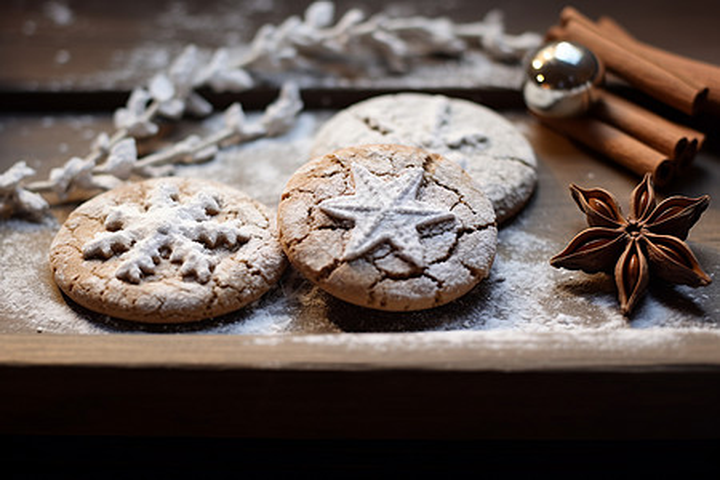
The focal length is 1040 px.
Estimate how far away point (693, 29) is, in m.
0.372
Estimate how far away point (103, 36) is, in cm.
36.8
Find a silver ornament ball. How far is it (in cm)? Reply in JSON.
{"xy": [562, 80], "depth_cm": 30.0}
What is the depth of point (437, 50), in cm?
35.8
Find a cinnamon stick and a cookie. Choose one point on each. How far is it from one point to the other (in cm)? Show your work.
Cinnamon stick: pixel (631, 64), depth ≈ 31.4 cm
Cookie: pixel (167, 252), depth ≈ 25.6 cm
Difference in the image plane ≈ 14.1 cm
Depth difference = 31.4 - 25.6 = 5.8 cm
Straight-line distance = sqrt(difference in the image plane^2 + depth difference^2) = sqrt(14.1^2 + 5.8^2) = 15.2 cm
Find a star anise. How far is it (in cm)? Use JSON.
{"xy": [636, 240], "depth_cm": 26.3}
